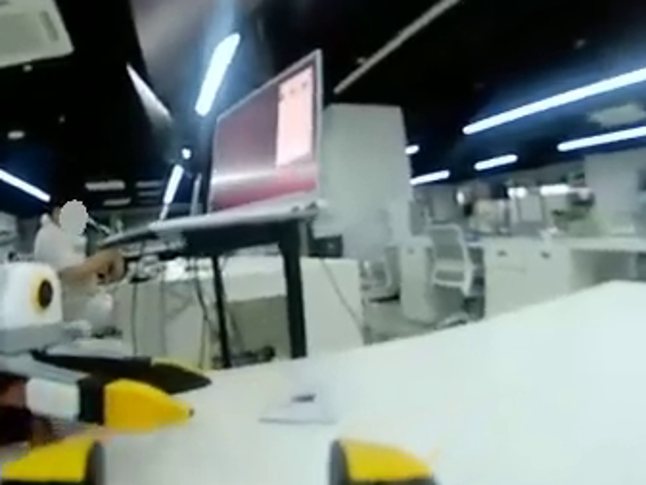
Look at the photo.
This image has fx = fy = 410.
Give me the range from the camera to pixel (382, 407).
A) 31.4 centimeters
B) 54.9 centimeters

A

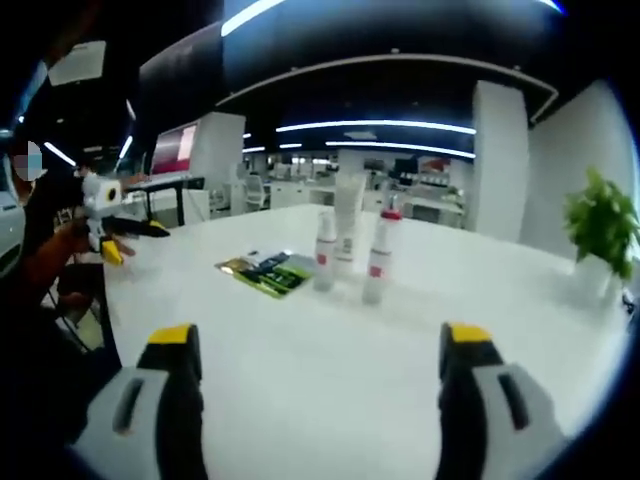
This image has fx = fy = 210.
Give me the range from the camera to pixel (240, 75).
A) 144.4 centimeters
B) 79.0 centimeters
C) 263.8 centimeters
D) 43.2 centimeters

C

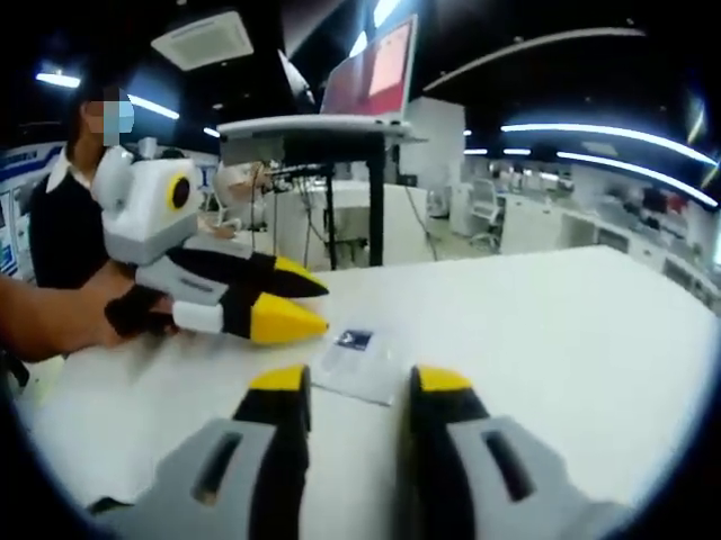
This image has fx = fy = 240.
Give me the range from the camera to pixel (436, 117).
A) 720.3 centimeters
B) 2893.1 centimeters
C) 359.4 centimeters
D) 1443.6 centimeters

C

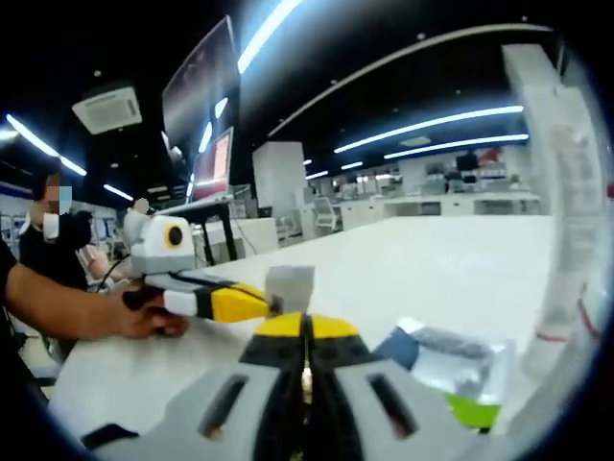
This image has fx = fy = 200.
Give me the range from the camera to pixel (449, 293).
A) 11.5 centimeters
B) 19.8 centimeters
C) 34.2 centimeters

B

